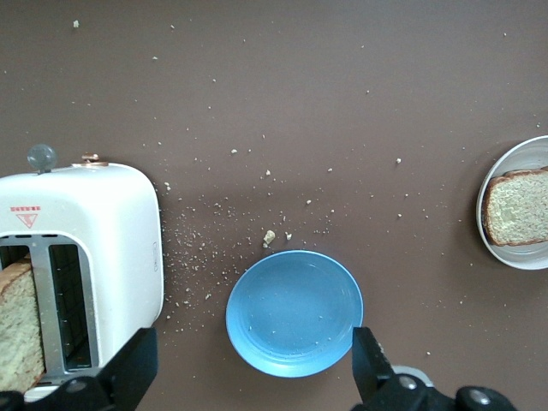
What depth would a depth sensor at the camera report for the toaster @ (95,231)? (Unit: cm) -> Approximately 29.2cm.
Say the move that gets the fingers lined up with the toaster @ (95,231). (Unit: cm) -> Left by 15.1cm; up by 3.1cm.
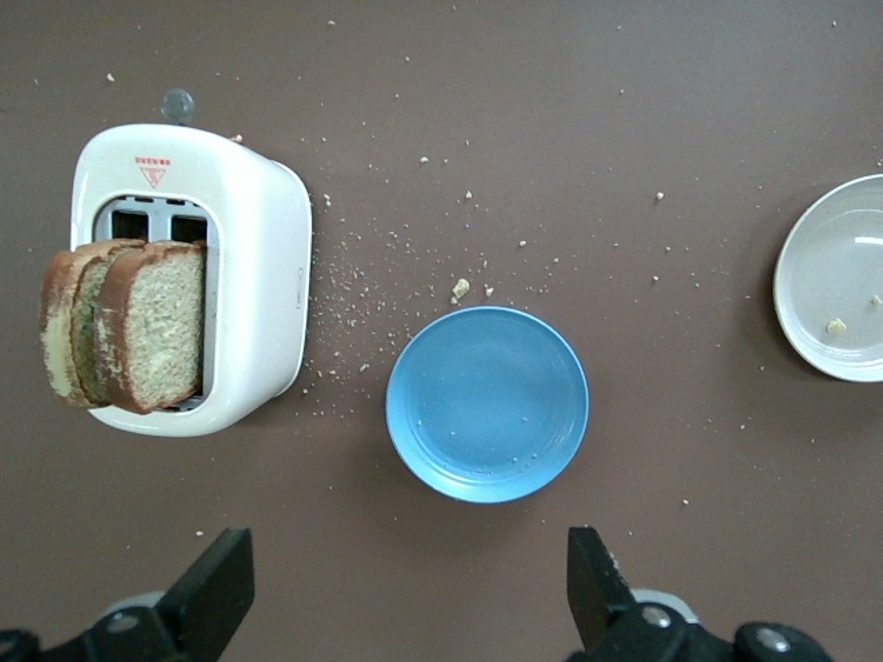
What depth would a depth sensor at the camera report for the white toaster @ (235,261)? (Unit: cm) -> Approximately 37.0cm.
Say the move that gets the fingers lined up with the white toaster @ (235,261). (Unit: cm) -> Left by 13.7cm; up by 9.6cm.
